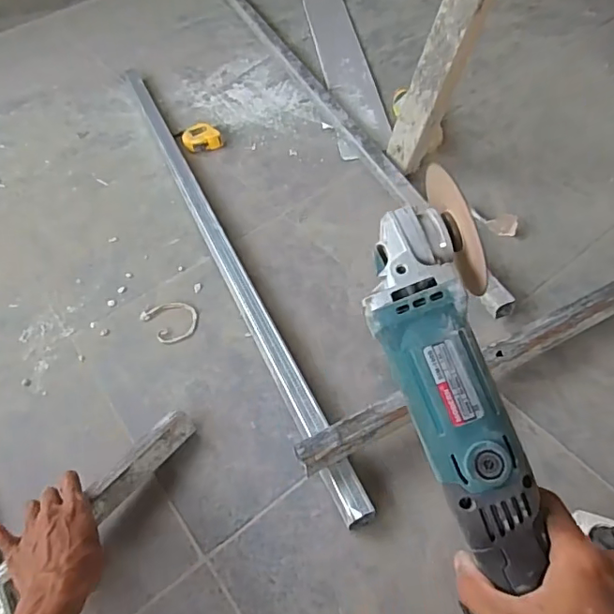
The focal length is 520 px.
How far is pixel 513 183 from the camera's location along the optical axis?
934mm

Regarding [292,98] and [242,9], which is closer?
[292,98]

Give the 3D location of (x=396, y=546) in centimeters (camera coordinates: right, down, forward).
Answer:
(9.8, 26.0, 57.2)

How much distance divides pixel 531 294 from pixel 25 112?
46.32 inches

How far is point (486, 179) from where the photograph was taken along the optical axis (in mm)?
943

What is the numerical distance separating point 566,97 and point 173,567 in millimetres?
1102

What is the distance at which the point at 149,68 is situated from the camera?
1.304m

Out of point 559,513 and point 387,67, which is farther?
point 387,67

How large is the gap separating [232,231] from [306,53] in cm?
60.6

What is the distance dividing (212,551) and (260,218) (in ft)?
1.829

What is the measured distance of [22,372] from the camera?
770 millimetres

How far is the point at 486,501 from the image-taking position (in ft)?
1.043

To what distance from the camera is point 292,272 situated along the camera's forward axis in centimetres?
83.8

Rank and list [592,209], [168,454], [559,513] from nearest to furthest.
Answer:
[559,513], [168,454], [592,209]

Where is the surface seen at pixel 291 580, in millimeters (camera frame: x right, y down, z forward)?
(-17, 294, 565)

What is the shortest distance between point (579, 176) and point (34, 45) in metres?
1.421

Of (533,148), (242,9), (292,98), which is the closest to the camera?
(533,148)

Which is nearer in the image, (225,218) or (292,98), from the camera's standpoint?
(225,218)

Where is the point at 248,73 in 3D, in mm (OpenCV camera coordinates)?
(-140, -560, 1257)

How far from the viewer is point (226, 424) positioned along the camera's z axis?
27.07 inches

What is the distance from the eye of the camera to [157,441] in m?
0.634

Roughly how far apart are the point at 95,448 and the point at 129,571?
0.165 metres

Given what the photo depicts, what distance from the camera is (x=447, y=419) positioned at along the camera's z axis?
326mm
